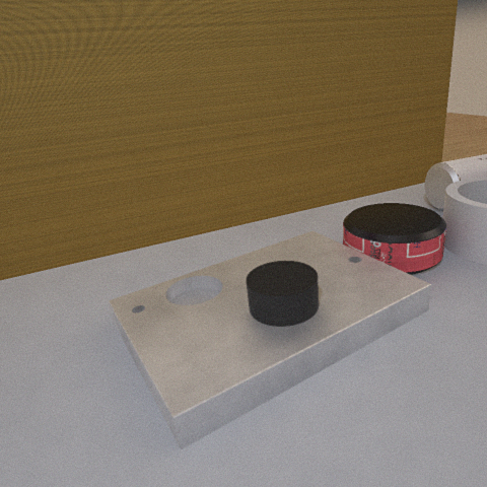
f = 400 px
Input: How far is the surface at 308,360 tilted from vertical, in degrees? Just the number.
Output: 0
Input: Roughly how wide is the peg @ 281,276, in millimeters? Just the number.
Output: 45
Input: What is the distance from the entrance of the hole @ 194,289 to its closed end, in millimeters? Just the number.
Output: 10
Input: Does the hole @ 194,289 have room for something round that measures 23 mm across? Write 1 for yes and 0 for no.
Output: 1
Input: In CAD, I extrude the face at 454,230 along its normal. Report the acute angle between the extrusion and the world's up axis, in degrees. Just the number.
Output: 90
